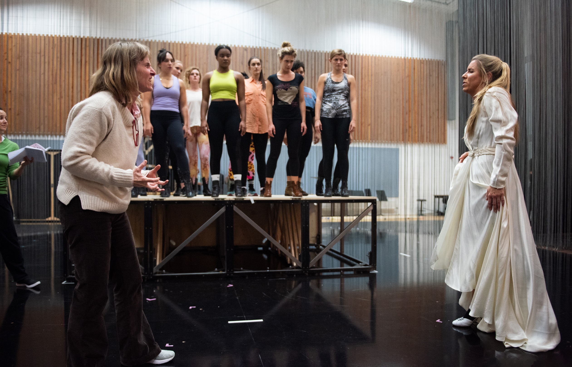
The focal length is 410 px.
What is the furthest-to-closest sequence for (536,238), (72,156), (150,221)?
(536,238)
(150,221)
(72,156)

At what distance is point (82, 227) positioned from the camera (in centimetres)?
156

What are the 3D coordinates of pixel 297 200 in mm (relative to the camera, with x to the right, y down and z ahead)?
(109, 169, 4031)

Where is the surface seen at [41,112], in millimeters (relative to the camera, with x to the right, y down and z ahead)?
(-4510, -1306, 7664)

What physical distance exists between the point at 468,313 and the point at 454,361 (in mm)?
576

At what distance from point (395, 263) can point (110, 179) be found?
12.5 ft

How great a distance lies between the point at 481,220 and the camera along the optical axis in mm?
2381

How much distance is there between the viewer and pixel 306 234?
402 cm

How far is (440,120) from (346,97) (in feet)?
11.6

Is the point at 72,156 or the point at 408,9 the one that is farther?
the point at 408,9

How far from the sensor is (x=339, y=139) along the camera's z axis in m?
4.46

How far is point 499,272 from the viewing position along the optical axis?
7.47 ft

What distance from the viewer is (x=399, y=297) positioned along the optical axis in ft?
10.8

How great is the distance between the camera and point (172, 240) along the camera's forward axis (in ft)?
16.7

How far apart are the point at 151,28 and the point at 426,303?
6.33 metres

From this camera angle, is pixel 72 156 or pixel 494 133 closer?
pixel 72 156

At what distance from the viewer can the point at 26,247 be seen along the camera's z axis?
5.51 meters

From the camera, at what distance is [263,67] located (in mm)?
7660

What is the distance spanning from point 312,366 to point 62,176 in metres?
1.41

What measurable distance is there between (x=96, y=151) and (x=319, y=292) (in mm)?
2323

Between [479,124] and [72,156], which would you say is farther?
[479,124]

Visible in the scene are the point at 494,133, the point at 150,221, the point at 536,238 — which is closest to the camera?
the point at 494,133

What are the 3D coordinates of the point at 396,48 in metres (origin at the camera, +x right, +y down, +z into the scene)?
(1.92, -2.36, 7.24)
